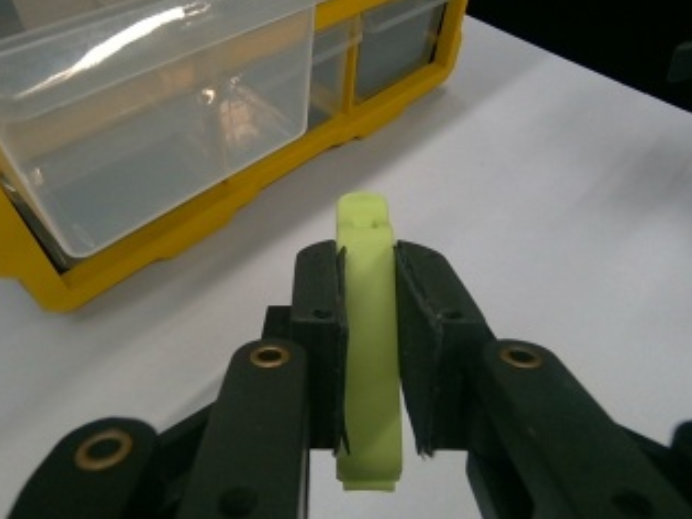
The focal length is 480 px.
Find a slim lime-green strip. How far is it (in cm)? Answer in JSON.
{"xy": [370, 467], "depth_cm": 8.1}
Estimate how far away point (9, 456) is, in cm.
23.8
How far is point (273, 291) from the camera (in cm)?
30.6
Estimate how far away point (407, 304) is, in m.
0.086
